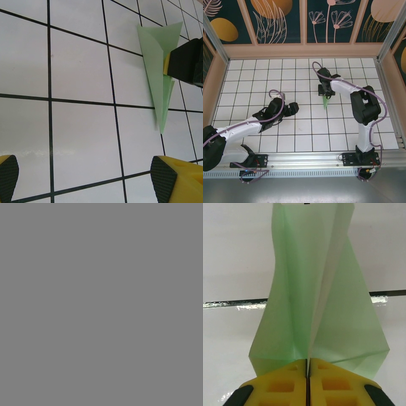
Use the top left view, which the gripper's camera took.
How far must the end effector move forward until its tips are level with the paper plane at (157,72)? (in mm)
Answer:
Approximately 208 mm
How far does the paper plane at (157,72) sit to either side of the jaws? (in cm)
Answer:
Right by 12.5 cm
